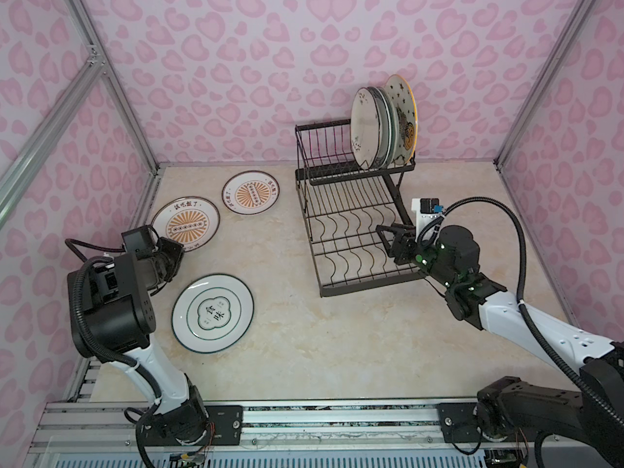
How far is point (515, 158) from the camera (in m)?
1.198
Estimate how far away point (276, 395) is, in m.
0.791
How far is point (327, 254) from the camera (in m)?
0.982
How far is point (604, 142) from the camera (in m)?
0.852
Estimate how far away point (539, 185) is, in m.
1.086
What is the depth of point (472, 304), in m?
0.615
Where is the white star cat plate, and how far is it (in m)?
(400, 89), 0.877 m
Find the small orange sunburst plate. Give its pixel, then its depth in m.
(248, 191), 1.152 m
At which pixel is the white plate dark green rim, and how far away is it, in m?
(384, 108), 0.809 m
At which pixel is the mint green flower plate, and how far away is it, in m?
(394, 152), 0.836 m
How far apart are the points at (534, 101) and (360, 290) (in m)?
0.743
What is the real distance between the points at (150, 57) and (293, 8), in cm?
40.3
